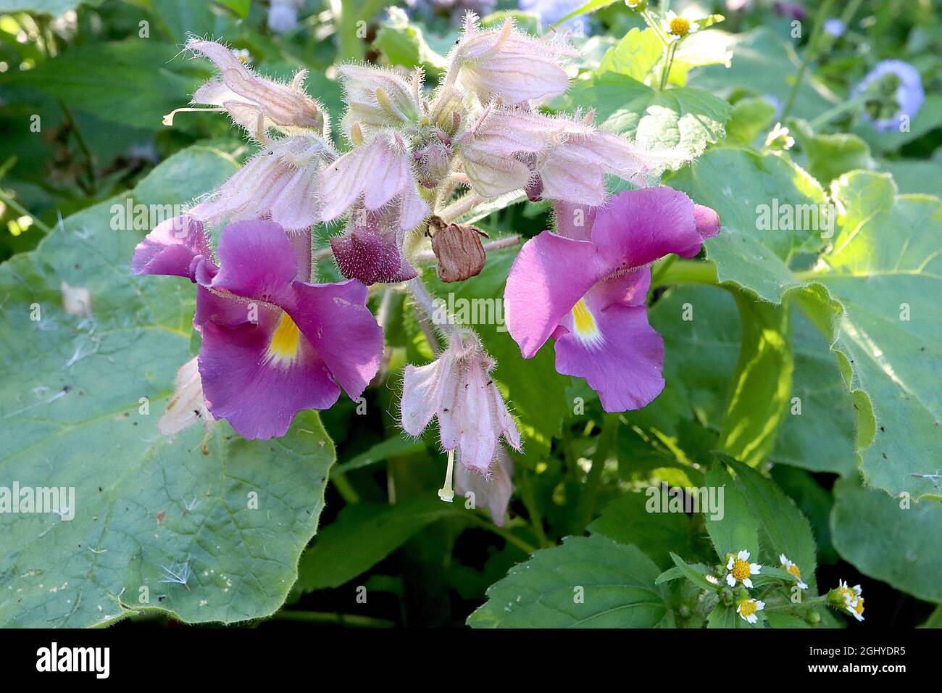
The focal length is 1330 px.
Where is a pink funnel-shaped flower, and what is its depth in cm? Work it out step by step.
Position in the image: (266, 323)
Opposite edges: (162, 223), (356, 397)
Apparent span = sqrt((356 - 162)^2 + (397 - 223)^2) = 261 px
Physical span: about 5.3 cm
Distance = focal length * physical span / apparent span = 1330 * 5.3 / 261 = 27.0 cm
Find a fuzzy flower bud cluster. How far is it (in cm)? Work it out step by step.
Position in the image: (391, 225)
Opposite edges: (132, 262), (716, 220)
Apparent span = sqrt((716 - 132)^2 + (262 - 220)^2) = 586 px
Physical span: about 12.3 cm
Distance = focal length * physical span / apparent span = 1330 * 12.3 / 586 = 27.9 cm
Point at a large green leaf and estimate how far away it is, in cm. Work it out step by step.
Position in the image: (578, 589)
Opposite edges: (469, 615), (665, 587)
Apparent span = sqrt((665 - 469)^2 + (615 - 587)^2) = 198 px
Physical span: about 4.6 cm
Distance = focal length * physical span / apparent span = 1330 * 4.6 / 198 = 30.9 cm
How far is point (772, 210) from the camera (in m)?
0.351
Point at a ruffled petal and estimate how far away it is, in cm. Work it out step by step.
Position in the image: (257, 367)
Opposite edges: (197, 294), (297, 411)
Apparent span = sqrt((297 - 197)^2 + (411 - 294)^2) = 154 px
Physical span: about 3.2 cm
Distance = focal length * physical span / apparent span = 1330 * 3.2 / 154 = 27.6 cm
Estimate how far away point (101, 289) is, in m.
0.357
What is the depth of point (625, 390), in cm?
28.1
